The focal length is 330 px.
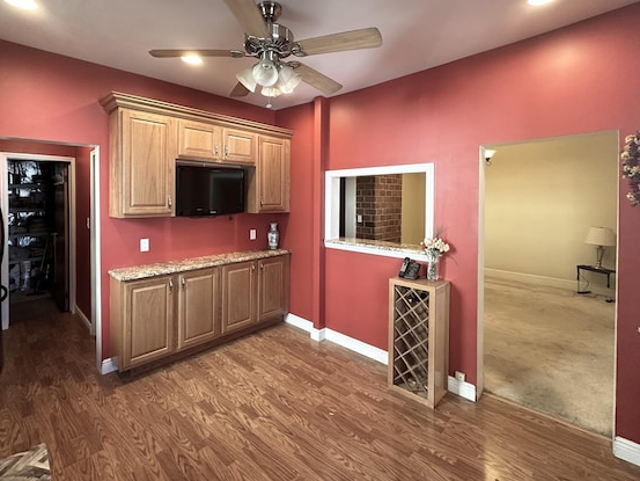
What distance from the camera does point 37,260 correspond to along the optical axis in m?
5.44

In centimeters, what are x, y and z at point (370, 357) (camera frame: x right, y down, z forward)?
(53, 122, 343)

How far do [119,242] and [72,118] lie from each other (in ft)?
3.70

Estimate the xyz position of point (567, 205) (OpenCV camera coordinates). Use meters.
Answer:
(4.30, -0.61, 5.67)

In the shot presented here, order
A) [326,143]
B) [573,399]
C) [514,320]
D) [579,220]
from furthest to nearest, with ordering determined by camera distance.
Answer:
[579,220]
[514,320]
[326,143]
[573,399]

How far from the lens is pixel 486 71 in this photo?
255 centimetres

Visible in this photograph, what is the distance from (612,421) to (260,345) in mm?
3011

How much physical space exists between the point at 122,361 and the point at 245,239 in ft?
6.02

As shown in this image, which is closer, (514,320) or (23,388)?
(23,388)

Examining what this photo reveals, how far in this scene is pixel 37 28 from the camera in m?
2.25

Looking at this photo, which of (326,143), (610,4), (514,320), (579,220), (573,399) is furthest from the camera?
(579,220)

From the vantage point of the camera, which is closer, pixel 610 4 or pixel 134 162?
pixel 610 4

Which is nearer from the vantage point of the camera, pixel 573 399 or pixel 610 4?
pixel 610 4

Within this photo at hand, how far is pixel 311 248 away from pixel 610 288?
16.7ft

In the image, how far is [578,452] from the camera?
7.01 ft

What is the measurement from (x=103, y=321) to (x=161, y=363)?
660mm

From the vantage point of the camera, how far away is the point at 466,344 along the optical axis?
9.02ft

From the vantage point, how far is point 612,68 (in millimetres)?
2021

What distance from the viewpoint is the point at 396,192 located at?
499 centimetres

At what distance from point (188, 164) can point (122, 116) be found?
721mm

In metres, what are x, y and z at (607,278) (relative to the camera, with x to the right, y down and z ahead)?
(4.72, 0.62, 5.40)

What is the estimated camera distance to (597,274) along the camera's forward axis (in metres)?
5.54

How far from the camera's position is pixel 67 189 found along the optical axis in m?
4.56
